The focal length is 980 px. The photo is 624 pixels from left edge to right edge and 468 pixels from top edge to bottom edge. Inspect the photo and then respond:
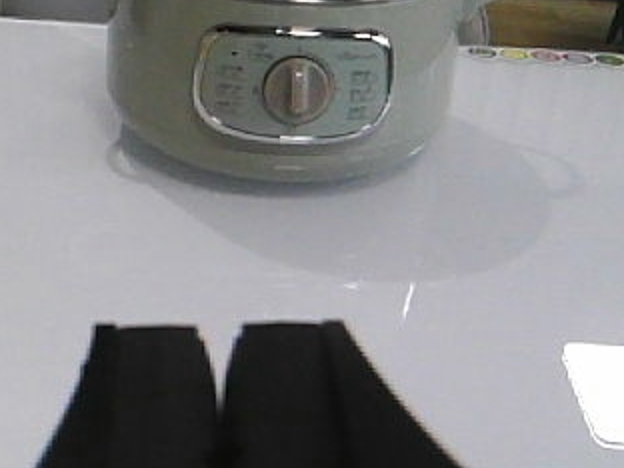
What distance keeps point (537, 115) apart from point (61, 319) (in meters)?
0.438

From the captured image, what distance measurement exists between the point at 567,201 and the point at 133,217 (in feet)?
0.952

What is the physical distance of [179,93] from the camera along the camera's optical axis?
0.604 metres

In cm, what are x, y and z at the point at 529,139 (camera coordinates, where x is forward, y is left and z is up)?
(75.9, -16.2, 7.2)

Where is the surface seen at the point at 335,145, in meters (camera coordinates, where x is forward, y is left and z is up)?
(0.610, -0.014, 0.055)

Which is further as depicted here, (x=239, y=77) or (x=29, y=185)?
(x=29, y=185)

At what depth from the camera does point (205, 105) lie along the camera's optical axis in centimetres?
59.5

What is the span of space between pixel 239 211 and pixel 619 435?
0.255 m

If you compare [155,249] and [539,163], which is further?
[539,163]

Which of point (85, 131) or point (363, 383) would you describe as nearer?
point (363, 383)

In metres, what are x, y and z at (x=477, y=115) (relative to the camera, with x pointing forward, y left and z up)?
(0.785, -0.129, 0.094)

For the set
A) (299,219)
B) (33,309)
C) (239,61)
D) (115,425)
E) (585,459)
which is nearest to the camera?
(115,425)

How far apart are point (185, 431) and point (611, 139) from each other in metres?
0.720

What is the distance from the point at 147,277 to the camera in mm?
556

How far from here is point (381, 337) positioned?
0.531 m

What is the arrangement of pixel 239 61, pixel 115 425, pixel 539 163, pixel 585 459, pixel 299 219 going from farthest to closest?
pixel 539 163 > pixel 299 219 > pixel 239 61 > pixel 585 459 > pixel 115 425

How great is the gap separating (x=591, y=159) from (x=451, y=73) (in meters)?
0.139

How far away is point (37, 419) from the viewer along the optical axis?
1.497 feet

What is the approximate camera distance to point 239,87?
0.584 m

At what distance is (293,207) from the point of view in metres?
0.638

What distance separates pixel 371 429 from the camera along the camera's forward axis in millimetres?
97

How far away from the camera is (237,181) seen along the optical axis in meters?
0.658

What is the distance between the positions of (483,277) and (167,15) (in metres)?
0.244
